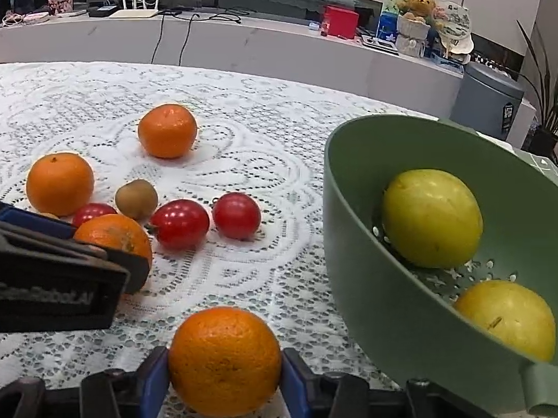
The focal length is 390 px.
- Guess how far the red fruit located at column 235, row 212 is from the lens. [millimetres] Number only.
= 234
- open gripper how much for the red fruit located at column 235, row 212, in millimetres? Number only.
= 29
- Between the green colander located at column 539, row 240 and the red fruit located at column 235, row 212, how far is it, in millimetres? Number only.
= 213
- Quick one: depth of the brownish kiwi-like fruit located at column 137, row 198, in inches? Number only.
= 9.5
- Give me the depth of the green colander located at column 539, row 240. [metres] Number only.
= 0.205
